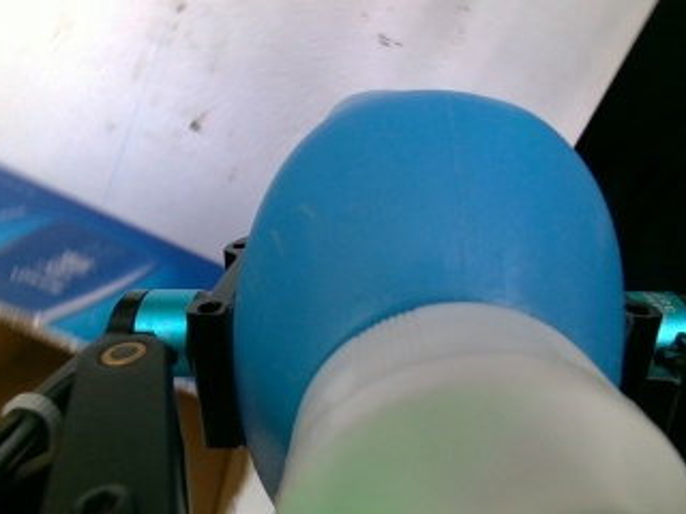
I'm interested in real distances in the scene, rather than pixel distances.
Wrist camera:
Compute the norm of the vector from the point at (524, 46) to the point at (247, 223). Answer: 23.8 cm
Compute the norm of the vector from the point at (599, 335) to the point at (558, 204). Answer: 2.5 cm
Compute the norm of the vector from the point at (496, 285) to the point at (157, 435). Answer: 5.7 cm
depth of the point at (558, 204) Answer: 8.6 cm
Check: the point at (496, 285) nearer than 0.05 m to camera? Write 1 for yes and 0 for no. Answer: 0
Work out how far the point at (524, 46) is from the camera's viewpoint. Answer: 32.6 cm
